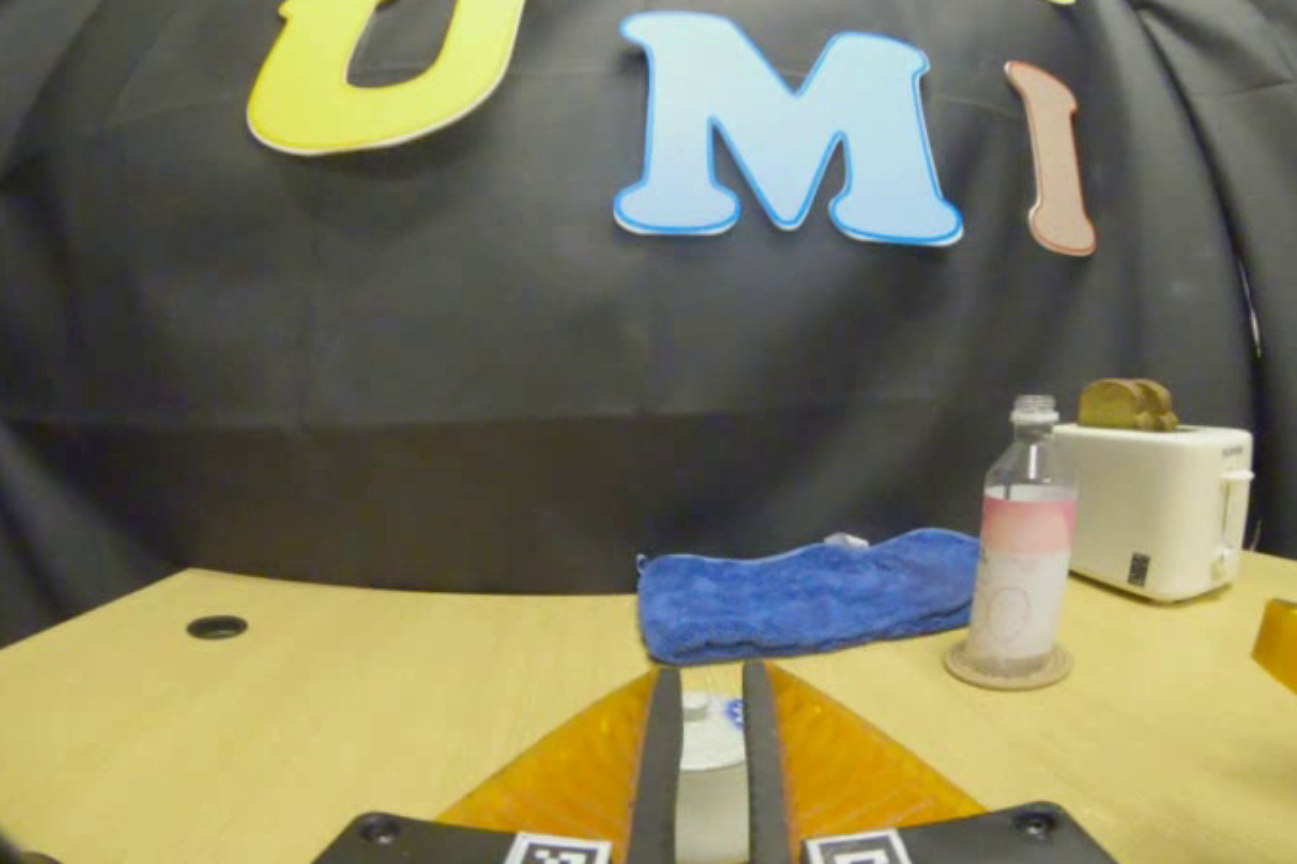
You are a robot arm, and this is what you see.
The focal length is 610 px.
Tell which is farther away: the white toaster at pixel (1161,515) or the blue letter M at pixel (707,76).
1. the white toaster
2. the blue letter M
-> 2.
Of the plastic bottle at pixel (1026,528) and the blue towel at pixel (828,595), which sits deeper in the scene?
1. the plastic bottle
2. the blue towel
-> 2.
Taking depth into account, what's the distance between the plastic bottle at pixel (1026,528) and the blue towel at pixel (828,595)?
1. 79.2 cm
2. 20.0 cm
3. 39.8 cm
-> 2.
